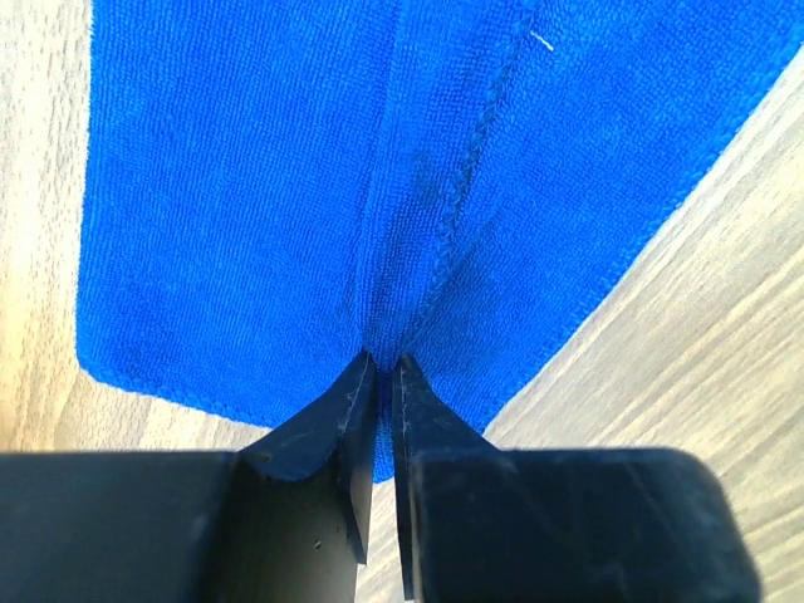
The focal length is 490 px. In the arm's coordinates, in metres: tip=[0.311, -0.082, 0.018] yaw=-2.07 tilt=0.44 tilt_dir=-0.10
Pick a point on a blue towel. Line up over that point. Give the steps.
Blue towel: at (251, 189)
Where the gripper would land: (386, 362)
Gap right in the image ~ -0.035 m
Gap up in the image ~ 0.052 m
Image right, in the arm's axes = (cos(yaw), sin(yaw)) = (cos(-2.07), sin(-2.07)) = (-0.479, -0.878)
Image up, in the arm's axes = (-sin(yaw), cos(yaw)) = (0.878, -0.479)
Move = gap right * image right + gap up * image up = -0.035 * (-0.479, -0.878) + 0.052 * (0.878, -0.479) = (0.062, 0.006) m
New position = tip + move = (0.311, -0.082) + (0.062, 0.006) = (0.373, -0.076) m
Distance to move = sqrt(0.062**2 + 0.006**2) = 0.062 m
Lined up already (within 0.02 m)? 0.062 >= 0.02, so no
